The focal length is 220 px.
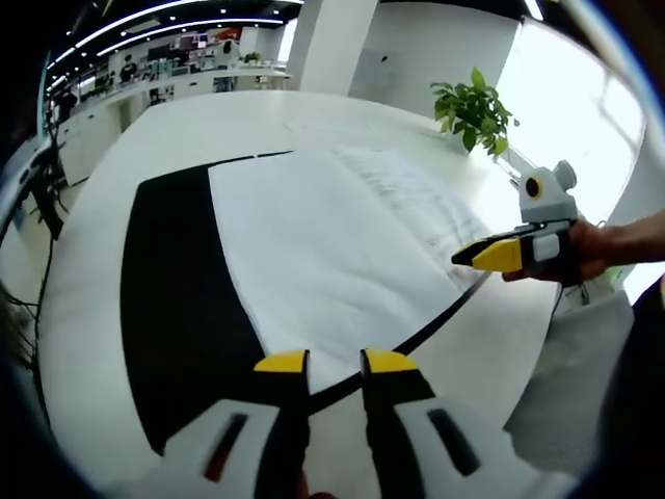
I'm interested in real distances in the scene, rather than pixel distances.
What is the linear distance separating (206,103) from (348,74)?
2592mm

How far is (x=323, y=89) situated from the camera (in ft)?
7.484

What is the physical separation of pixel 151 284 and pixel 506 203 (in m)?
0.755

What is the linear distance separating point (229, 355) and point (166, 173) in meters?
0.272

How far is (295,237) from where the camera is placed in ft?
0.659

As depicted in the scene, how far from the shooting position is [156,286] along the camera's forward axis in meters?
0.135

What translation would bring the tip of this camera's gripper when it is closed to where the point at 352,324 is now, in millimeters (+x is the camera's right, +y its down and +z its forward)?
(9, -3, 40)

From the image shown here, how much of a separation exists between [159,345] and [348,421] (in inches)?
5.59

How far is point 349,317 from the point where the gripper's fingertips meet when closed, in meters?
0.045

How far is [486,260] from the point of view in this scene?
0.157 metres

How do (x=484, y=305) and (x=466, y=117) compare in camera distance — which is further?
(x=466, y=117)

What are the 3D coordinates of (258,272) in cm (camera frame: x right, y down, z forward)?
(-6.2, 1.8, 16.8)

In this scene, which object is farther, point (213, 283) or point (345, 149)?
point (345, 149)

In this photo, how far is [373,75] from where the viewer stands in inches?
97.48

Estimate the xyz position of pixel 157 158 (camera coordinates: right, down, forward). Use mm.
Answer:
(-300, -155, 254)

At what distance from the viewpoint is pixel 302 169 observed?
282mm

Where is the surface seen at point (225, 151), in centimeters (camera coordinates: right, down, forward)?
(-17.6, -15.9, 29.5)

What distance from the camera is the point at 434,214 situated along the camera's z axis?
28.0 centimetres

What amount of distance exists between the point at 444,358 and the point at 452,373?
1.7 centimetres

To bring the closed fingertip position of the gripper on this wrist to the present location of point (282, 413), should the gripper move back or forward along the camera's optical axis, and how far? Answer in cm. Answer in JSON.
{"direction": "back", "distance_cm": 5.8}

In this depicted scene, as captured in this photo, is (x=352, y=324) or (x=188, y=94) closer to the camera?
(x=352, y=324)

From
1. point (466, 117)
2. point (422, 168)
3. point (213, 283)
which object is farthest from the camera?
point (466, 117)

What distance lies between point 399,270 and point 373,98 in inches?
135.06

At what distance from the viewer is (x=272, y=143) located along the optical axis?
1.105ft

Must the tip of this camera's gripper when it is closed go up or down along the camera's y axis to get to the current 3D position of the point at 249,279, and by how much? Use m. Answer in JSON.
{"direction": "up", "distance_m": 0.036}

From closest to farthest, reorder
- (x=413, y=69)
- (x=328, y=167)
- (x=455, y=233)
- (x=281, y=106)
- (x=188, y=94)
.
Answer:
(x=455, y=233) < (x=328, y=167) < (x=281, y=106) < (x=188, y=94) < (x=413, y=69)

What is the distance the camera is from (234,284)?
0.157m
